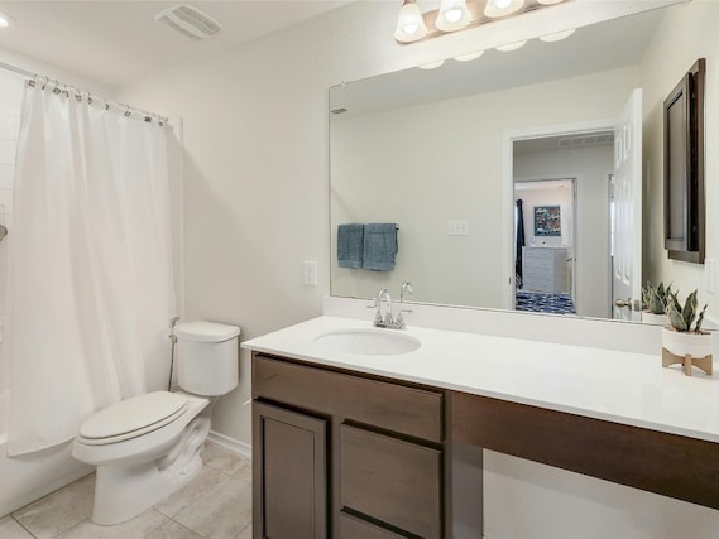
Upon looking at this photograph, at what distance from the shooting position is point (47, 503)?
5.85 ft

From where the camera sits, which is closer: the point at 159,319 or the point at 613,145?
the point at 613,145

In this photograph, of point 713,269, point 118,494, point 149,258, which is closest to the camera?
point 713,269

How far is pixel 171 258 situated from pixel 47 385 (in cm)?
89

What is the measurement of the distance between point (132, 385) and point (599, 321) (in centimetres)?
223

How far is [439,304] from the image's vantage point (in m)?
1.59

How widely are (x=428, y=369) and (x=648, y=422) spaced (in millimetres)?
506

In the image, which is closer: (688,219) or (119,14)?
(688,219)

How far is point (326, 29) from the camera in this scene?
1.78m

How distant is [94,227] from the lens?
188 centimetres

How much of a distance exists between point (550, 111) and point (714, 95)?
0.44m

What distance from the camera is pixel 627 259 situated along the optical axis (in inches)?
50.0

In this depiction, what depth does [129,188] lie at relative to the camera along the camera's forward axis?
6.75 feet

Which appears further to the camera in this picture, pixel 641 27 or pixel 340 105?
pixel 340 105

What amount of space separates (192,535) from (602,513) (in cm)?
157

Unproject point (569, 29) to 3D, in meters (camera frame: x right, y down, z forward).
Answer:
(0.73, -0.84, 1.31)

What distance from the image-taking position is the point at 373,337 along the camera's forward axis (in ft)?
5.09

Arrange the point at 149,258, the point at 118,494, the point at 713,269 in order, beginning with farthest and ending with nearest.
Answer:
the point at 149,258, the point at 118,494, the point at 713,269

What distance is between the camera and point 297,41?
1869 mm

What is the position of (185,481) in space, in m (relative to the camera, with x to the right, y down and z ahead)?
(-0.88, 1.07, 1.89)

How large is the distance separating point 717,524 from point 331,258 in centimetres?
162

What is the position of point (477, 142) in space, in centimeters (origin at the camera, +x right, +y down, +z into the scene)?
(47, -51, 151)

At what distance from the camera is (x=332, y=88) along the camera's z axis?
1770 mm
